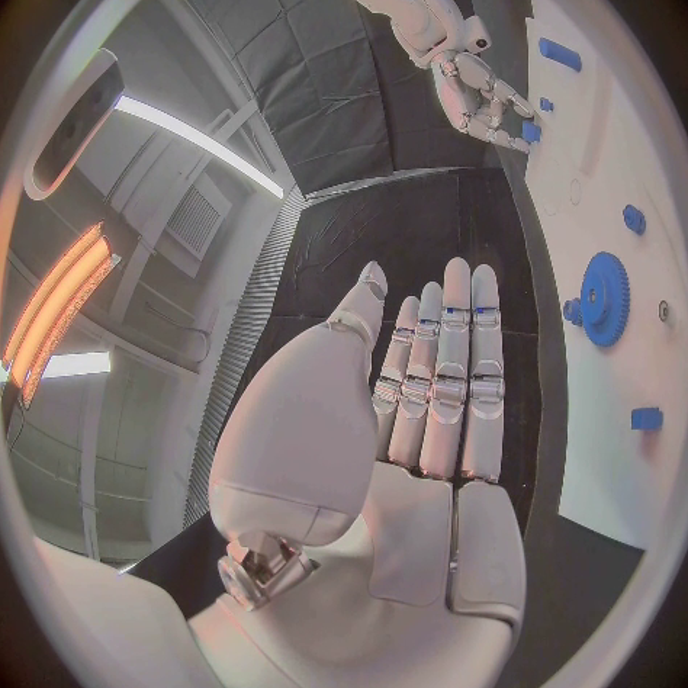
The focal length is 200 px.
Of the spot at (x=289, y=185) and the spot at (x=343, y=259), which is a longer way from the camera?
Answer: The spot at (x=289, y=185).
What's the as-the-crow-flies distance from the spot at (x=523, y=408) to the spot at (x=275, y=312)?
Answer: 125.0 cm.
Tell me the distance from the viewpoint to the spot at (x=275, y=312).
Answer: 115.3 cm.
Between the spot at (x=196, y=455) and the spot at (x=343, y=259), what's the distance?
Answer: 143.6 cm.
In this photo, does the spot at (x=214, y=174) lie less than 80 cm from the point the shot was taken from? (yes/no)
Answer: No.
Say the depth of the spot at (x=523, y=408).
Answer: 46.2 cm.
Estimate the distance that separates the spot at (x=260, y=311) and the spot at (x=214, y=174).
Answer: 157.0 cm.
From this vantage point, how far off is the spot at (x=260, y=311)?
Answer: 124.2 cm.
